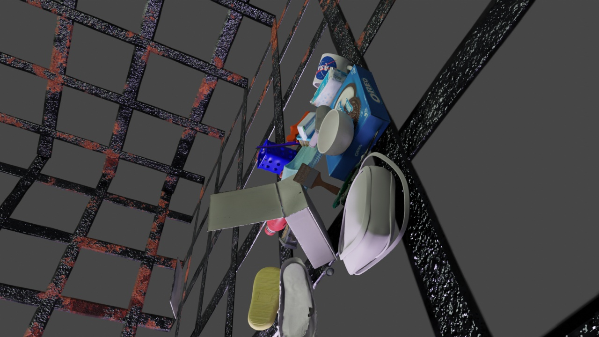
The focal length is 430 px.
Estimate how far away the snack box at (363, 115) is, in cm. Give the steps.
Opposite edges: (376, 85), (327, 170)
Real size across the line of sight ≈ 24.2 cm
Apparent size = sqrt((376 - 327)^2 + (170 - 85)^2) = 98 px
Distance = focal length * real size / apparent size = 430 * 24.2 / 98 = 106.2 cm
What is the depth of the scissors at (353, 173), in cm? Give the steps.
Opposite edges: (375, 131), (336, 207)
Real size across the line of sight ≈ 18.7 cm
Apparent size = sqrt((375 - 336)^2 + (207 - 131)^2) = 85 px
Distance = focal length * real size / apparent size = 430 * 18.7 / 85 = 94.6 cm
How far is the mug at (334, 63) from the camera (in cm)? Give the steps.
Opposite edges: (329, 53), (317, 88)
Real size across the line of sight ≈ 10.9 cm
Apparent size = sqrt((329 - 317)^2 + (88 - 53)^2) = 37 px
Distance = focal length * real size / apparent size = 430 * 10.9 / 37 = 126.7 cm
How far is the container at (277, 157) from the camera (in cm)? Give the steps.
Opposite edges: (257, 146), (294, 158)
Real size across the line of sight ≈ 13.3 cm
Apparent size = sqrt((294 - 257)^2 + (158 - 146)^2) = 39 px
Distance = focal length * real size / apparent size = 430 * 13.3 / 39 = 146.6 cm
